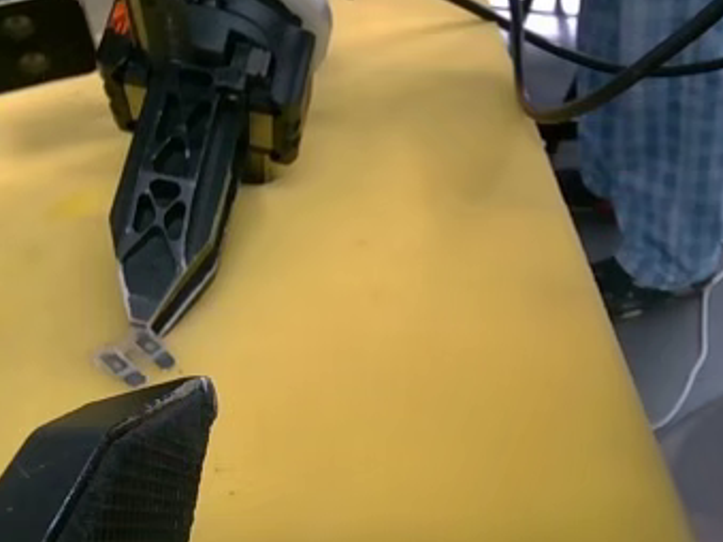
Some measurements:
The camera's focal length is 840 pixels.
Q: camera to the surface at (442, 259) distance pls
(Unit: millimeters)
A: Around 268 millimeters
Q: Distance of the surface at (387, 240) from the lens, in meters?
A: Around 0.277 meters
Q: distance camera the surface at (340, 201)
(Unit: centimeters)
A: Around 29.6 centimeters
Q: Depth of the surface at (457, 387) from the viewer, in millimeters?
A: Around 224 millimeters
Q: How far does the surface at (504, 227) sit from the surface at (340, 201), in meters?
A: Around 0.057 meters
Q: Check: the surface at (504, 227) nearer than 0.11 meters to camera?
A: No
